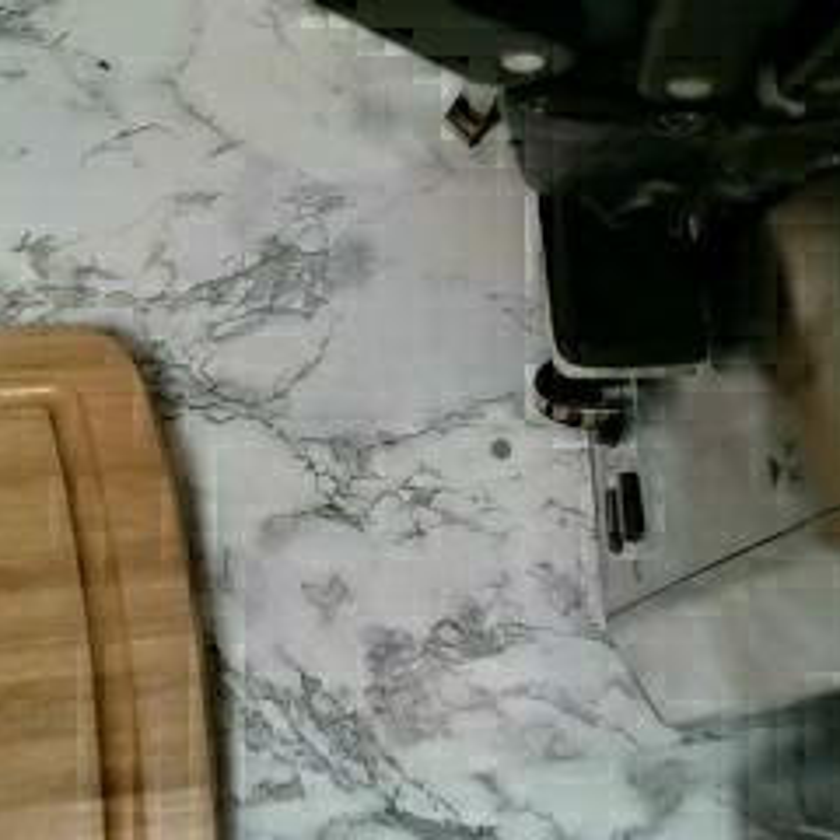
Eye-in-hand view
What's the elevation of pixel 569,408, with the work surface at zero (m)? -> 0.060 metres
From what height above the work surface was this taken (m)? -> 0.301 metres
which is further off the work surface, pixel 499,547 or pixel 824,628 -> pixel 824,628
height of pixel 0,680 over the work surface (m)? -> 0.020 metres
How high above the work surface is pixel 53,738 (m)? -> 0.020 metres
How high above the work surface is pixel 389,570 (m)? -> 0.000 metres
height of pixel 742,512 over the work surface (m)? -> 0.126 metres
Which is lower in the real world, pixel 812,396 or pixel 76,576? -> pixel 76,576
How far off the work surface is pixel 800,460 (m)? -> 0.150 metres
